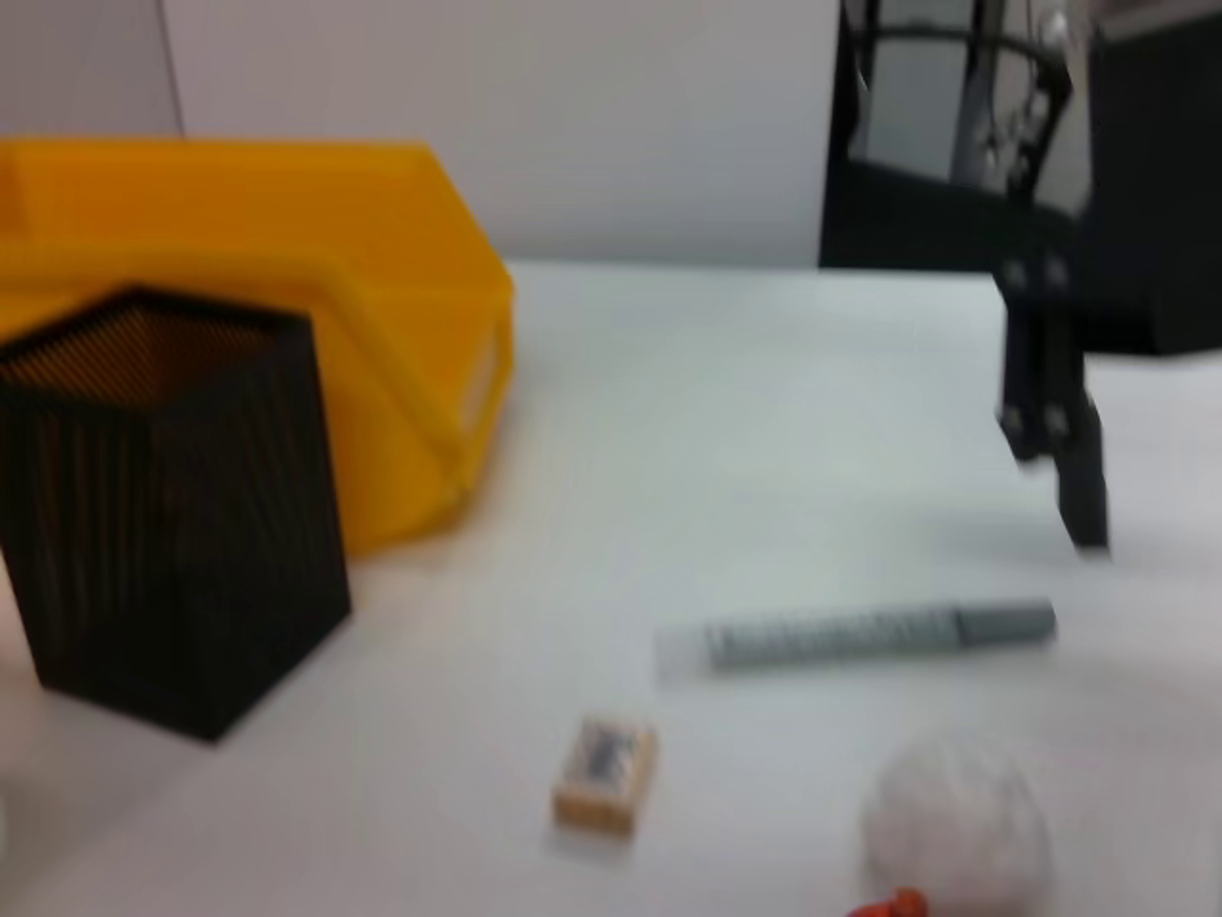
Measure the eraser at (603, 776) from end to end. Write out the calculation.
Physical span ≈ 3.3 cm
Opposite edges: (587, 828), (622, 721)
Apparent span = √((622 - 587)² + (828 - 721)²) = 113 px
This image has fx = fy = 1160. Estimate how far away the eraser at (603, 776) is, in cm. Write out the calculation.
Depth = focal length × physical span / apparent span = 1160 × 3.3 / 113 = 33.9 cm
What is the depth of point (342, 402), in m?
0.40
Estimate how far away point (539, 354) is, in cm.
60.1
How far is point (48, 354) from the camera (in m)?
0.35
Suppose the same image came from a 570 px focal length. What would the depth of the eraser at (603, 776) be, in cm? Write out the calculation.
Depth = focal length × physical span / apparent span = 570 × 3.3 / 113 = 16.6 cm
